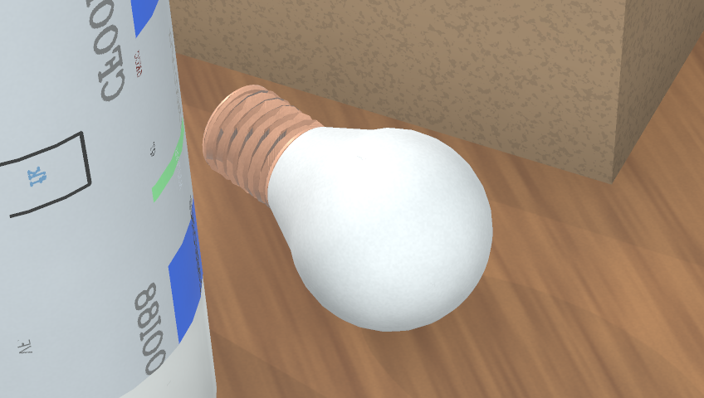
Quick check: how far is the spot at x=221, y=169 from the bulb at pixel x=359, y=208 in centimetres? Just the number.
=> 5.9
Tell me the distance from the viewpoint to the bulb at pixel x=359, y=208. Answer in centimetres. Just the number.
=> 45.4
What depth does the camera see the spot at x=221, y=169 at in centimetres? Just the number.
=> 50.0
